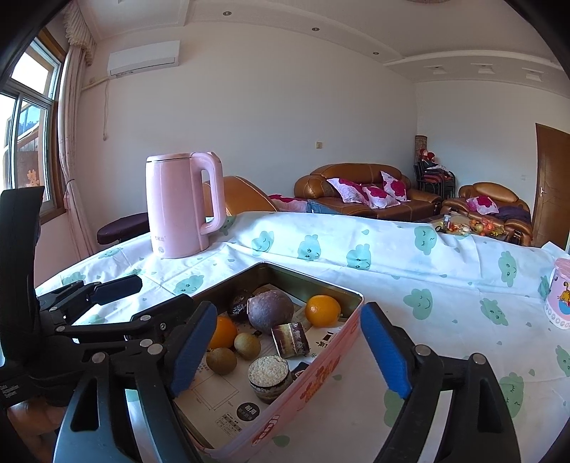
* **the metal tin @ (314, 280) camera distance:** 251 millimeters
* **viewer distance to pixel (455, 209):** 2418 millimeters
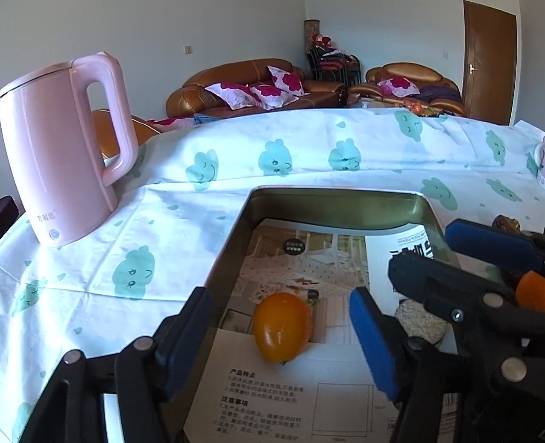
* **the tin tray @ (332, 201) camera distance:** 218 millimeters
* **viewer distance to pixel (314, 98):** 2648 millimeters
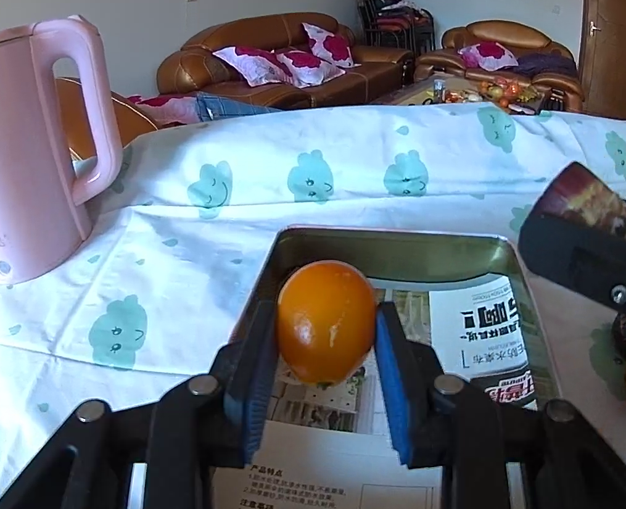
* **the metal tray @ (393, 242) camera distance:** 235 millimeters
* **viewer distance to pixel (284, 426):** 175 millimeters
